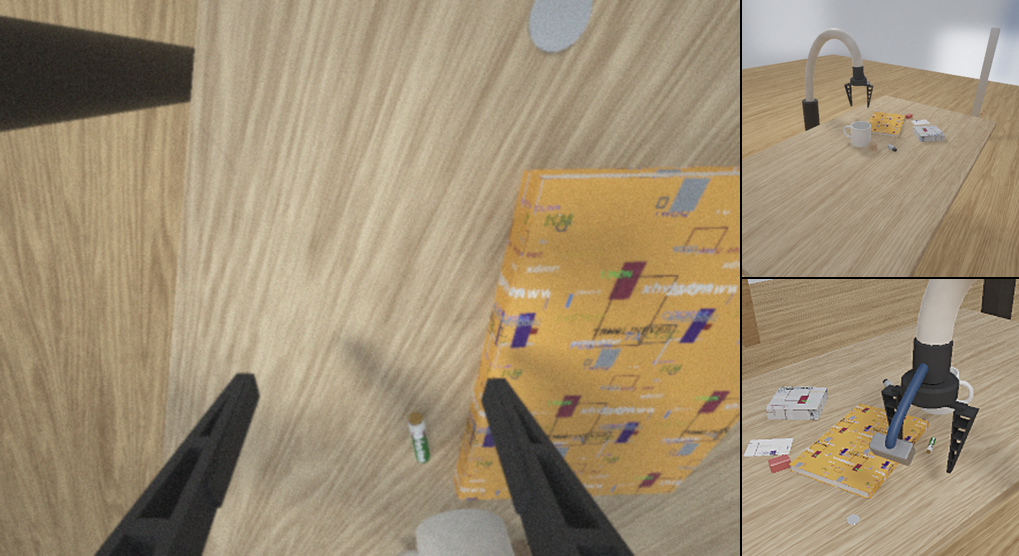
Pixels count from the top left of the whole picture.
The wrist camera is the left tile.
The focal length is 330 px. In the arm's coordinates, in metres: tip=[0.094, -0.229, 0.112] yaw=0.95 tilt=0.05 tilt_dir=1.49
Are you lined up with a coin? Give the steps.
Coin: pixel (557, 22)
Going straight down, the gripper lands at: (367, 298)
Offset right in the picture: about 0.062 m
Offset up in the picture: about 0.113 m
Picture right, in the arm's axes = (cos(yaw), sin(yaw)) = (cos(0.95), sin(0.95)) = (0.582, 0.813)
Picture up, in the arm's axes = (-sin(yaw), cos(yaw)) = (-0.813, 0.582)
Move = offset right * picture right + offset up * picture up = 0.062 * (0.582, 0.813) + 0.113 * (-0.813, 0.582) = (-0.056, 0.116) m
New position = tip + move = (0.094, -0.229) + (-0.056, 0.116) = (0.038, -0.113) m
Distance to move = sqrt((-0.056)^2 + 0.116^2) = 0.129 m
Lined up (within 0.02 m)? 0.129 >= 0.02, so no
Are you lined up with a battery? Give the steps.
Battery: pixel (420, 436)
Going straight down, the gripper lands at: (367, 298)
Offset right in the picture: about 0.035 m
Offset up in the picture: about -0.102 m
Picture right, in the arm's axes = (cos(yaw), sin(yaw)) = (cos(0.95), sin(0.95)) = (0.582, 0.813)
Picture up, in the arm's axes = (-sin(yaw), cos(yaw)) = (-0.813, 0.582)
Move = offset right * picture right + offset up * picture up = 0.035 * (0.582, 0.813) + (-0.102) * (-0.813, 0.582) = (0.103, -0.031) m
New position = tip + move = (0.094, -0.229) + (0.103, -0.031) = (0.197, -0.260) m
Distance to move = sqrt(0.103^2 + (-0.031)^2) = 0.108 m
Lined up (within 0.02 m)? 0.108 >= 0.02, so no
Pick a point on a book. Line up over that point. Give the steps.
Book: pixel (616, 326)
Going straight down, the gripper lands at: (367, 298)
Offset right in the picture: about 0.123 m
Offset up in the picture: about -0.008 m
Picture right, in the arm's axes = (cos(yaw), sin(yaw)) = (cos(0.95), sin(0.95)) = (0.582, 0.813)
Picture up, in the arm's axes = (-sin(yaw), cos(yaw)) = (-0.813, 0.582)
Move = offset right * picture right + offset up * picture up = 0.123 * (0.582, 0.813) + (-0.008) * (-0.813, 0.582) = (0.078, 0.095) m
New position = tip + move = (0.094, -0.229) + (0.078, 0.095) = (0.172, -0.134) m
Distance to move = sqrt(0.078^2 + 0.095^2) = 0.123 m
Already lined up (within 0.02 m)? 0.123 >= 0.02, so no
